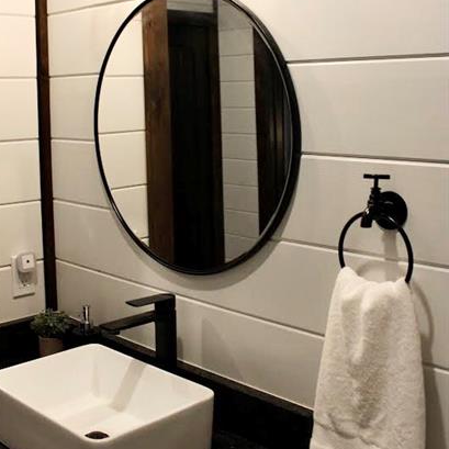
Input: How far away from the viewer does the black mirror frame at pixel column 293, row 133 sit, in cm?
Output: I'd say 218.6 cm.
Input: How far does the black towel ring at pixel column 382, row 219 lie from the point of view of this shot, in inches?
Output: I'd estimate 79.5 in.
